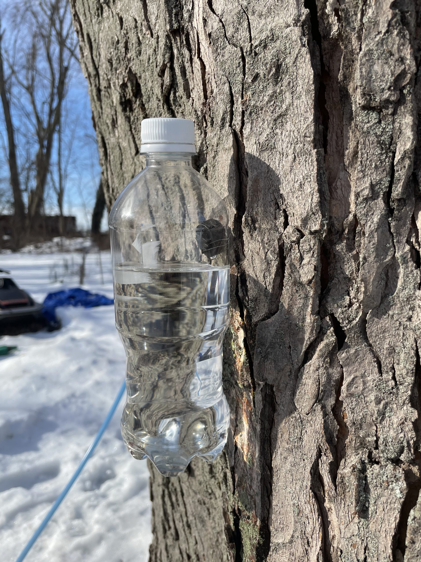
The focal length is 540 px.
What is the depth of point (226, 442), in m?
0.334
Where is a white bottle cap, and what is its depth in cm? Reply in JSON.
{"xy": [167, 135], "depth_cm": 28.6}
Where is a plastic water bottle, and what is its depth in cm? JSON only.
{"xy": [171, 301], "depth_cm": 32.4}
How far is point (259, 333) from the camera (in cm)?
29.8
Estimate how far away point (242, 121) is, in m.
0.287
